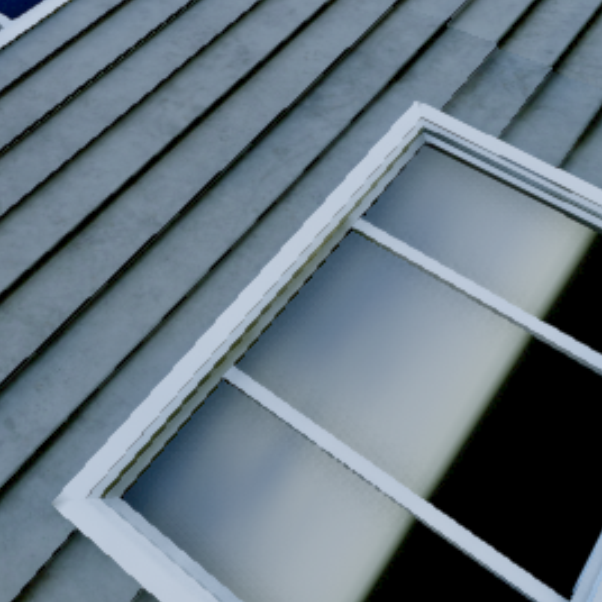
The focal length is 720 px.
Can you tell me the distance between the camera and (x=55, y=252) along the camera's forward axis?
247 cm

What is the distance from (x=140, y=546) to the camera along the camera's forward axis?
1.99m

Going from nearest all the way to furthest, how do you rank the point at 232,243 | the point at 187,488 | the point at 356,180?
the point at 187,488, the point at 232,243, the point at 356,180

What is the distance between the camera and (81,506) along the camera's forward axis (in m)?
2.02

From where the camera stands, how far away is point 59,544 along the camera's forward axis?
77.4 inches

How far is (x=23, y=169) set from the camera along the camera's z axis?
2643 mm

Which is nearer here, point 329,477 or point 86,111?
point 329,477

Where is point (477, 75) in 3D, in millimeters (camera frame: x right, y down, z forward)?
(723, -944, 2995)

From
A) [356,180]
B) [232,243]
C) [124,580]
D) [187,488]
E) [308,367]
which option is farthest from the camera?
[356,180]

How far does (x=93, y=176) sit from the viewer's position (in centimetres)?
264

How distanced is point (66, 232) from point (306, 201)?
870mm

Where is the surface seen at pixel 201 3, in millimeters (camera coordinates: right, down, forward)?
(-464, -1361, 3186)

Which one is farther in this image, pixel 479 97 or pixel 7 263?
pixel 479 97

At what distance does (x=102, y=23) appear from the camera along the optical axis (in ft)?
10.2

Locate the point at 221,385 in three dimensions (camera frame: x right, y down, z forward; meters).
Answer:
(-0.26, 0.26, 2.29)

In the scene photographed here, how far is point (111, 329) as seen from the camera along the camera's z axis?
2.32m

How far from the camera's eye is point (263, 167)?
2.69 meters

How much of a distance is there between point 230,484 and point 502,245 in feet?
4.17

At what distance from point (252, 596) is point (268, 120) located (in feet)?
5.65

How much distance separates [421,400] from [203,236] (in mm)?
924

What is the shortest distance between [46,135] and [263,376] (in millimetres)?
1324

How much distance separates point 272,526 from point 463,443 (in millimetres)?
626

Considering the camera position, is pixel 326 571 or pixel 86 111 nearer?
pixel 326 571
